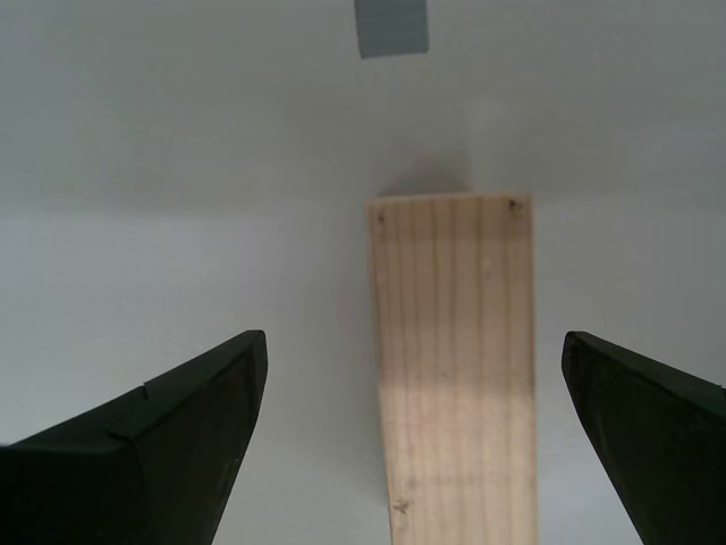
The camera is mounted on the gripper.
Could you work out the distance between point (348, 145) and point (689, 133)?
(A) 10.9 cm (B) 46.5 cm (C) 22.6 cm
Answer: A
Could you work out the distance between point (82, 26) and point (168, 300)?
(A) 14.0 cm (B) 6.1 cm (C) 9.2 cm (D) 4.0 cm
Answer: C
Could you work out the distance between point (217, 309) and point (78, 266)?
(A) 8.6 cm (B) 5.1 cm
Answer: B
what is distance of point (78, 266) to the camera
(A) 15.5 cm (B) 33.8 cm (C) 3.3 cm (D) 7.1 cm
Answer: A
How far into the scene is point (689, 133), counting from the camera?
(A) 29.4 cm (B) 14.2 cm
Answer: B
Is it more than 27 cm from the camera to point (217, 309)?
(A) Yes (B) No
Answer: B
